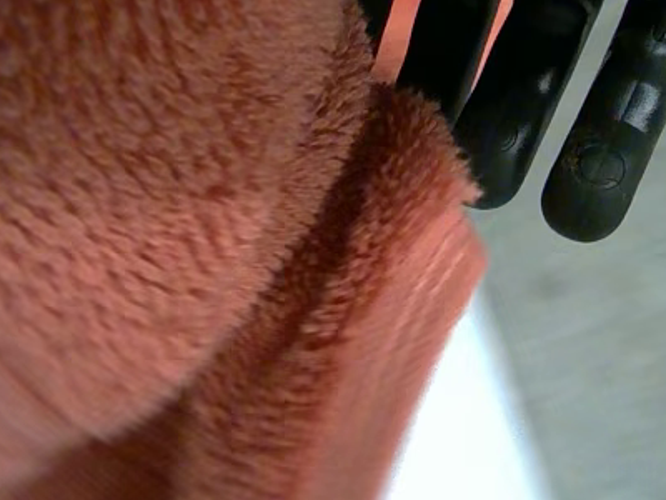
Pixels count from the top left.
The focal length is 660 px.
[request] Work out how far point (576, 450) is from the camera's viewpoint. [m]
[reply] ~0.573m
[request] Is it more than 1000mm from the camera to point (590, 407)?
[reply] Nope
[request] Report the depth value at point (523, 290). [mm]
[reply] ~601mm
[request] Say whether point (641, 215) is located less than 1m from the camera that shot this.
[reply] Yep
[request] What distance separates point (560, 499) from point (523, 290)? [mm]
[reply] ~189mm
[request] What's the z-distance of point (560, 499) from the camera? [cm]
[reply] ~58.3cm
